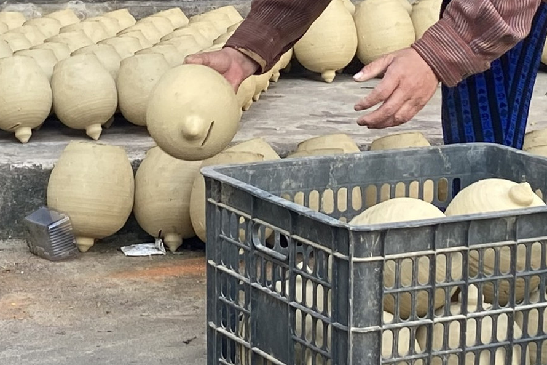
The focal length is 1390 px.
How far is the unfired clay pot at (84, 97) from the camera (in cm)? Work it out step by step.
Opposite edges: (93, 54), (93, 140)
Real size ~ 26.1 cm
Size in the image = 140 - 54 = 86 px
Distance = focal length * real size / size in the image = 1390 * 26.1 / 86 = 421.8 cm
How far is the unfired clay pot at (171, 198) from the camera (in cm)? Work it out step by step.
Opposite edges: (180, 159), (170, 250)
Real size ~ 25.2 cm
Size in the image = sqrt((180 - 170)**2 + (250 - 159)**2) = 92 px
Distance = focal length * real size / size in the image = 1390 * 25.2 / 92 = 380.7 cm
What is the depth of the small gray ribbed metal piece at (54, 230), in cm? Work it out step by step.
Opposite edges: (42, 206), (57, 261)
Real size ~ 15.4 cm
Size in the image = sqrt((57 - 42)**2 + (261 - 206)**2) = 57 px
Distance = focal length * real size / size in the image = 1390 * 15.4 / 57 = 375.5 cm
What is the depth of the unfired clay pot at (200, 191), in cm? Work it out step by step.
Opposite edges: (260, 153), (199, 239)
Real size ~ 28.3 cm
Size in the image = sqrt((260 - 199)**2 + (239 - 153)**2) = 105 px
Distance = focal length * real size / size in the image = 1390 * 28.3 / 105 = 374.6 cm
